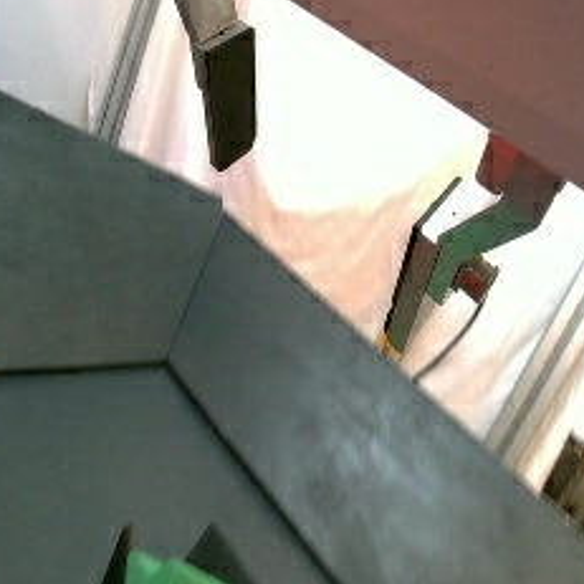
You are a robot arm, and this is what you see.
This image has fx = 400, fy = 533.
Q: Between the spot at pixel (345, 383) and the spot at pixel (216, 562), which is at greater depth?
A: spot at pixel (345, 383)
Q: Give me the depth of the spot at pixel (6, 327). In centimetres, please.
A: 35.4
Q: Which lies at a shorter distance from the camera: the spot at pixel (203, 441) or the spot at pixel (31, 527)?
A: spot at pixel (31, 527)
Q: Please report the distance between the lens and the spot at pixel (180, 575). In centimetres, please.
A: 16.3
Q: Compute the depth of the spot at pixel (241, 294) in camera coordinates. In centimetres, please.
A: 56.9
